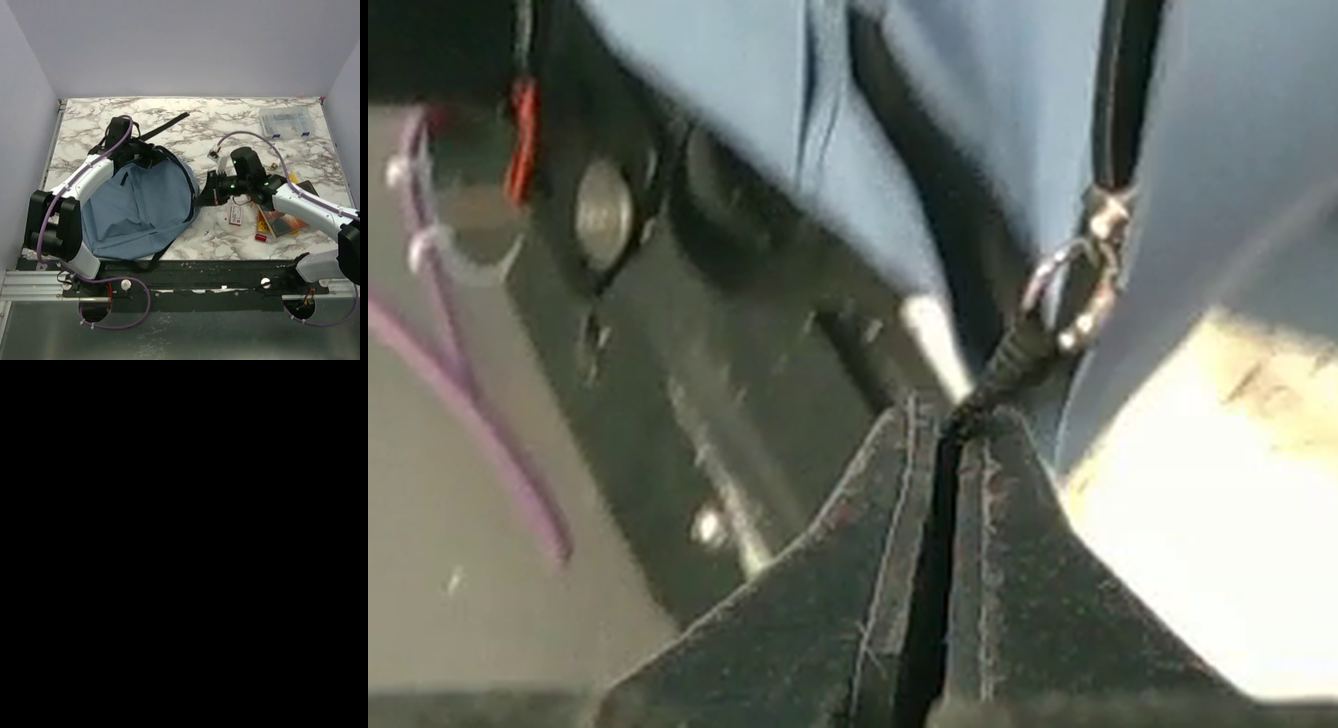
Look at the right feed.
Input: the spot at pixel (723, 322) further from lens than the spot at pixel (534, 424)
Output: No.
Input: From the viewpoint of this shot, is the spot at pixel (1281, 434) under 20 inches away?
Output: Yes.
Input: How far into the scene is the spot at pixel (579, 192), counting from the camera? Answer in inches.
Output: Approx. 18.4 inches.
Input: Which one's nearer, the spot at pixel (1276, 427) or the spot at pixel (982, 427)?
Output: The spot at pixel (982, 427).
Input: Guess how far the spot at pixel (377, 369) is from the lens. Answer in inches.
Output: Approx. 24.6 inches.
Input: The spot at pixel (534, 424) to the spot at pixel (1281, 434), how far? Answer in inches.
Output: Approx. 12.0 inches.
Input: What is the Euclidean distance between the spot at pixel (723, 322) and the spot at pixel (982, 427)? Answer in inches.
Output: Approx. 11.3 inches.
